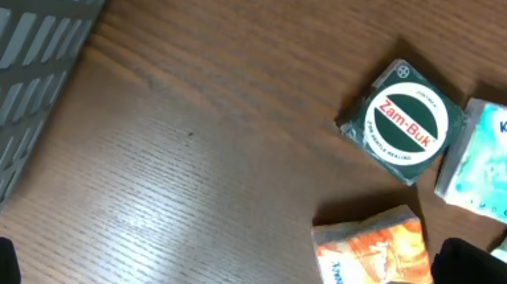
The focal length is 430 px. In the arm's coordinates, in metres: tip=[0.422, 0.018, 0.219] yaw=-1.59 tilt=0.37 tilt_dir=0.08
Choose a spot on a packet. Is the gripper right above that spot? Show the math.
Packet: pixel (369, 251)
Where the gripper would land: (231, 130)
Offset right in the image ≈ 0.094 m
Offset up in the image ≈ -0.076 m
Image right, in the arm's axes = (cos(yaw), sin(yaw)) = (cos(-1.59), sin(-1.59)) = (-0.019, -1.000)
Image up, in the arm's axes = (-sin(yaw), cos(yaw)) = (1.000, -0.019)
Move = offset right × image right + offset up × image up = 0.094 × (-0.019, -1.000) + (-0.076) × (1.000, -0.019) = (-0.078, -0.093) m
Target = tip + move = (0.422, 0.018) + (-0.078, -0.093) = (0.344, -0.075) m
Length of the move = √((-0.078)² + (-0.093)²) = 0.121 m
Lined up (within 0.02 m)? 0.121 ≥ 0.02, so no
